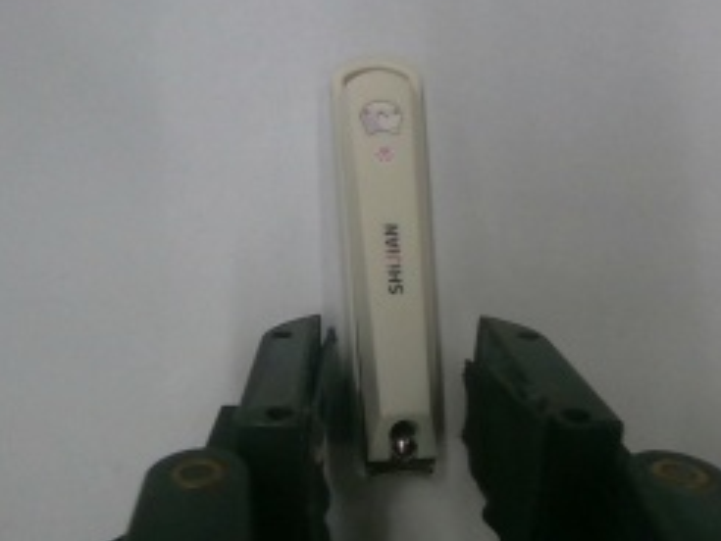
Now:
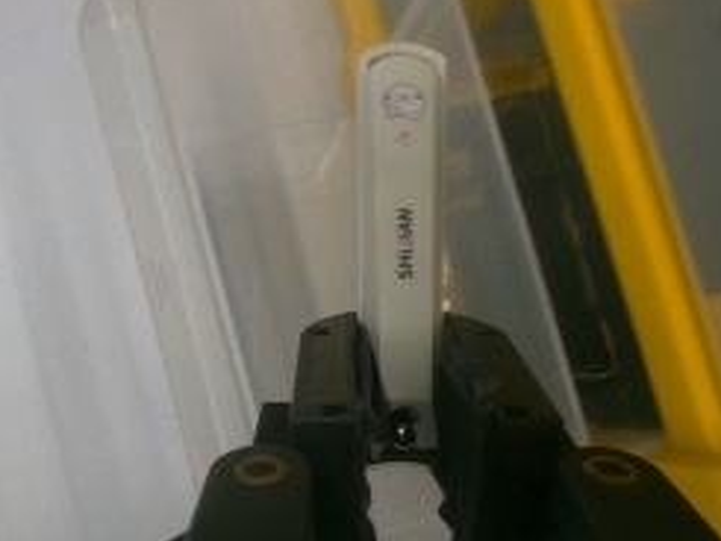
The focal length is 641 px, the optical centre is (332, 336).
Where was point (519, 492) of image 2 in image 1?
on the gripper
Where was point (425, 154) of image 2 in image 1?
moved
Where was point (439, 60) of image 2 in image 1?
moved
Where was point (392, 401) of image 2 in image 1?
moved
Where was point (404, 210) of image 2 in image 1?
moved
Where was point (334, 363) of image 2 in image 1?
on the gripper
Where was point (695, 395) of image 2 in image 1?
out of view
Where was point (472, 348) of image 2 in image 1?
on the gripper
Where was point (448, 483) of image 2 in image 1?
on the gripper
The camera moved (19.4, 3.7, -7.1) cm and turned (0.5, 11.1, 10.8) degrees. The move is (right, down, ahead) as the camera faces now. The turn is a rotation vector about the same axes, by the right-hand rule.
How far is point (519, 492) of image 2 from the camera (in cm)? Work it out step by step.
Same point in image 1: it moves with the camera, so can't triangulate
Depth by eye ≈ 7.8 cm
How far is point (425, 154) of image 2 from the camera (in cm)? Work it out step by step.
Same point in image 1: it moved, so can't triangulate
Depth by eye ≈ 8.5 cm
